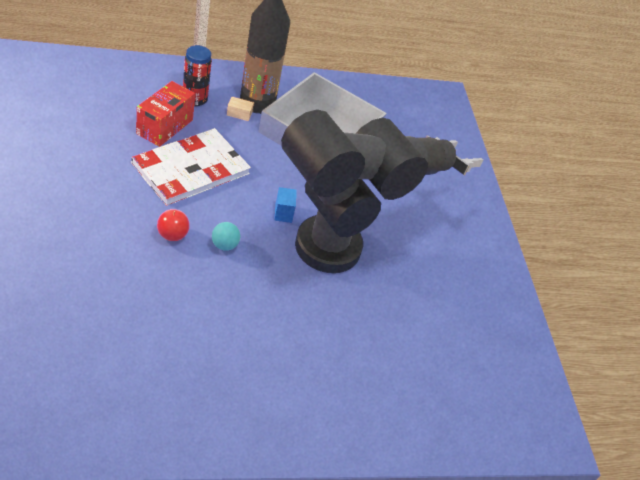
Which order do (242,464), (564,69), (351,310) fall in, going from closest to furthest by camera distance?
(242,464) → (351,310) → (564,69)

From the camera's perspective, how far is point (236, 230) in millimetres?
1557

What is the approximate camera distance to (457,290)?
1627mm

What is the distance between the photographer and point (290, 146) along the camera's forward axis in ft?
4.52

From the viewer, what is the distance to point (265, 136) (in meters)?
1.84

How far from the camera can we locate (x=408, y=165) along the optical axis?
4.659ft

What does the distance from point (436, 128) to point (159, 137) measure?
0.69m

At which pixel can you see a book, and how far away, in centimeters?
(190, 166), 169.7 centimeters

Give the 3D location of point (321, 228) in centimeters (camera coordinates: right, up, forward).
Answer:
(0.3, 2.3, 155.3)

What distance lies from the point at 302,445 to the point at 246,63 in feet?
2.96

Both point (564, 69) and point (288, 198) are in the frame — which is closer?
point (288, 198)

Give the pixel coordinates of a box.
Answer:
[165,113]

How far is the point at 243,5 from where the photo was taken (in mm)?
3853

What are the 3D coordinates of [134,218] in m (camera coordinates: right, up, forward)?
(-0.374, 0.043, 1.595)

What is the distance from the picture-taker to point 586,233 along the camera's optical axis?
320.8cm

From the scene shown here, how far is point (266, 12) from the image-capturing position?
5.595ft

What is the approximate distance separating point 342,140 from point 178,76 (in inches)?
28.80

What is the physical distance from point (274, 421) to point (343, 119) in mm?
846
